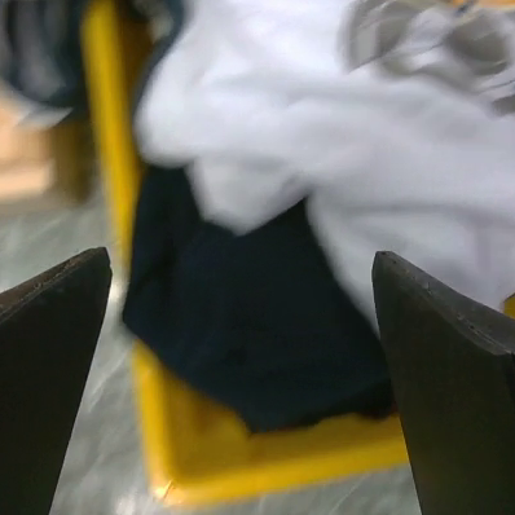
Operator: would 32 mm of forward travel leave the gripper short of the black garment at (247, 315)
(yes/no)
Robot: No.
Operator: Depth estimate for the yellow plastic bin at (203, 457), please. (Unit: millimeters)
Robot: 255 mm.
Operator: how far is the yellow plastic bin at (203, 457) off the gripper centerline, left or right in millimeters?
Robot: Left: 21 mm.
